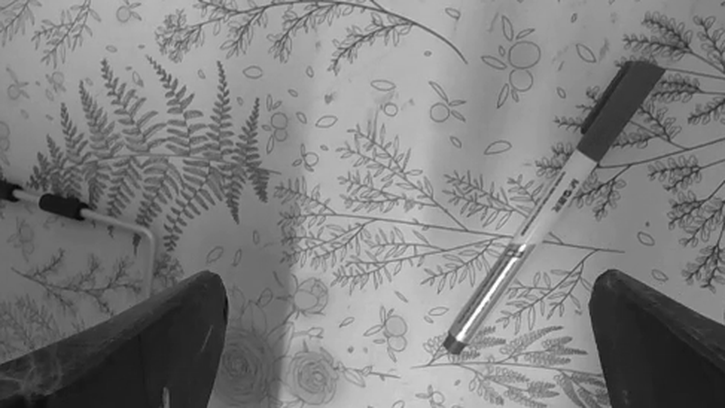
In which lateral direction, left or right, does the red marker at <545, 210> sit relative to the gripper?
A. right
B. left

A. right

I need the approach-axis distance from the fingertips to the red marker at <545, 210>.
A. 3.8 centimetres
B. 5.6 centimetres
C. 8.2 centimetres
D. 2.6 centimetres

C. 8.2 centimetres

